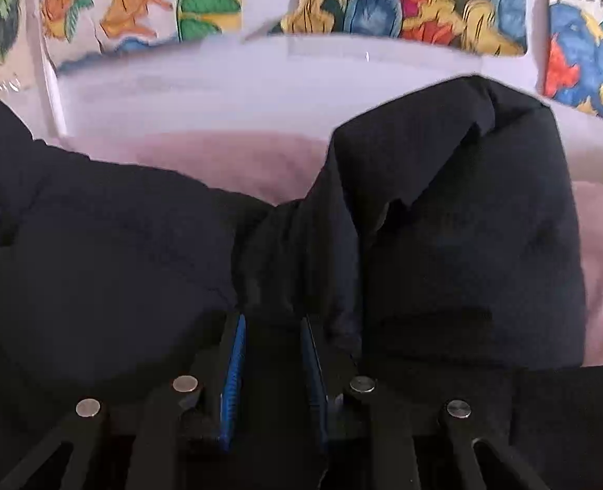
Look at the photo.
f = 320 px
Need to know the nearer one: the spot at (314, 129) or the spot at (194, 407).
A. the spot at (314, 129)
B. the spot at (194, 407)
B
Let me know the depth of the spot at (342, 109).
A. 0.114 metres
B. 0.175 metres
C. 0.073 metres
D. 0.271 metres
D
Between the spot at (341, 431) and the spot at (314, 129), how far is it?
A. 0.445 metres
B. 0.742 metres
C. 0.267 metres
C
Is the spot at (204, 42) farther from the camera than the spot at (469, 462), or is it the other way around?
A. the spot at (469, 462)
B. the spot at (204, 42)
B
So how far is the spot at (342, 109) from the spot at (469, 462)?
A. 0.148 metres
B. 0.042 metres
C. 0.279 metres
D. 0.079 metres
C
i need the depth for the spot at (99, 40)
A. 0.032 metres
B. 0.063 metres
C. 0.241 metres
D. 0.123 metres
C
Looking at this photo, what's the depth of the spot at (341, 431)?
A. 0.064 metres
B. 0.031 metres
A
